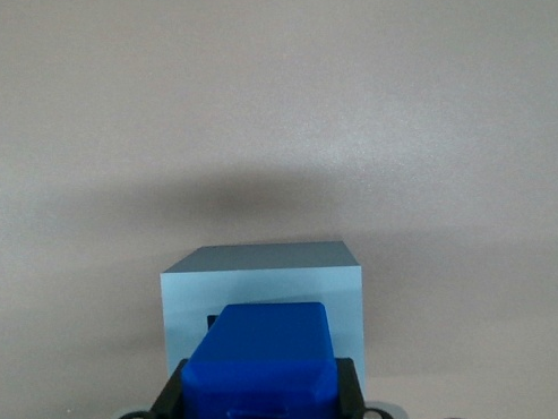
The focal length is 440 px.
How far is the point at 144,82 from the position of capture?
0.906 feet

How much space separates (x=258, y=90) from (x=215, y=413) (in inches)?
7.89

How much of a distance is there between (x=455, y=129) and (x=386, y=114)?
0.146ft

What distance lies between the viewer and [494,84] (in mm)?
267

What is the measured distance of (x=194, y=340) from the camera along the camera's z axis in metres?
0.20

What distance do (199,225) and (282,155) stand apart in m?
0.07

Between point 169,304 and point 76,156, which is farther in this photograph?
point 76,156

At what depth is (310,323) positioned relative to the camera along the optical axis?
165 mm

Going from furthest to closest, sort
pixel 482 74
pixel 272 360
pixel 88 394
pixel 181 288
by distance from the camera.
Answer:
pixel 88 394 > pixel 482 74 > pixel 181 288 > pixel 272 360

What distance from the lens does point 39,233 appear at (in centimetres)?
28.4

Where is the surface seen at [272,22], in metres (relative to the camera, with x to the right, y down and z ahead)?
(-0.004, -0.115, 0.271)

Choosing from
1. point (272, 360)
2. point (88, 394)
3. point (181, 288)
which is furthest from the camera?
point (88, 394)

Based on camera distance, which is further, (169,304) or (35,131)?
(35,131)

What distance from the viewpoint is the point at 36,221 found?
0.28 meters

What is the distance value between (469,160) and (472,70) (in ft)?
0.18

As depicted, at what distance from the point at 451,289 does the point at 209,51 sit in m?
0.21

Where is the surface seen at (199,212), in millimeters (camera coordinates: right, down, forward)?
(-50, 2, 279)

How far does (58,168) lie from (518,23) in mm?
302

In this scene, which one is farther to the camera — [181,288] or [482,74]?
[482,74]

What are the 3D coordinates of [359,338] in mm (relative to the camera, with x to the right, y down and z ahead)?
(37, 60, 199)

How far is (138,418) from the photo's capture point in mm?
110

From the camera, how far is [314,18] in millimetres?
270

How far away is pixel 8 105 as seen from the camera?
0.920 ft
